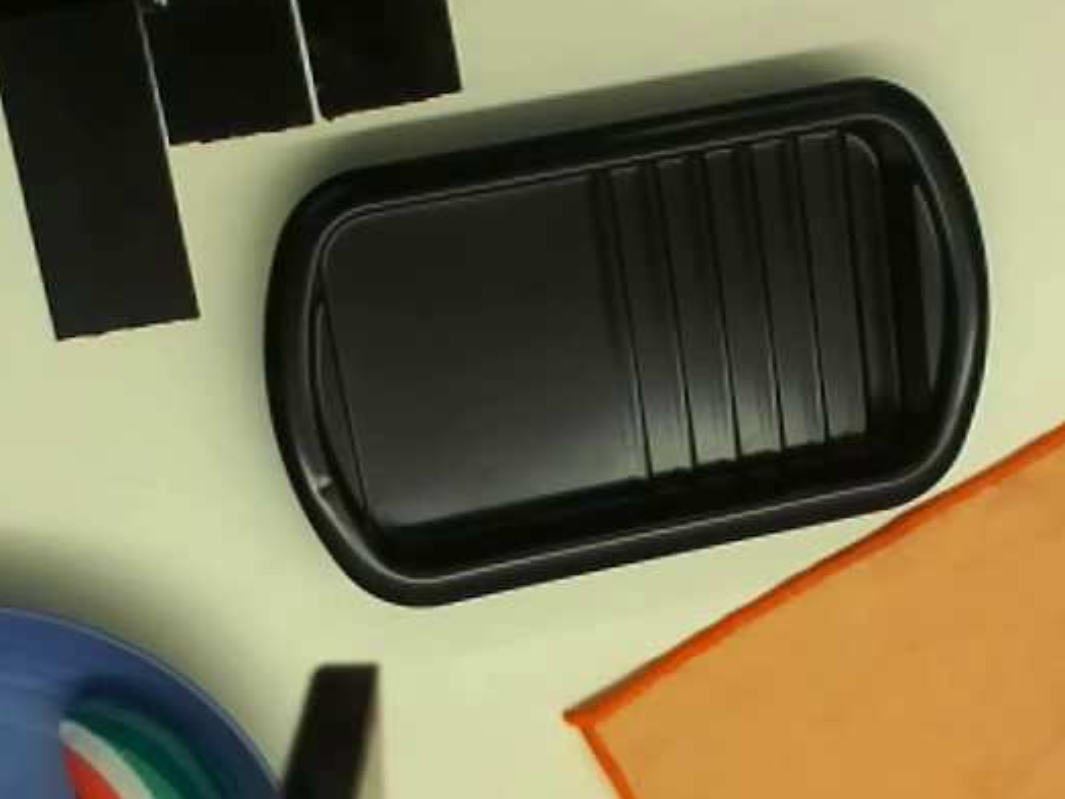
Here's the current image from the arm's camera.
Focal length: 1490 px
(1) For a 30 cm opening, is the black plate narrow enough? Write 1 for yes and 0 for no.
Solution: 1
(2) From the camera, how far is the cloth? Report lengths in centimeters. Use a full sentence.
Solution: Seen from the camera, the cloth lies at a depth of 61.2 cm.
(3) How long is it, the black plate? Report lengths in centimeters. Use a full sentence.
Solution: From one end to the other, the black plate is roughly 25.5 cm.
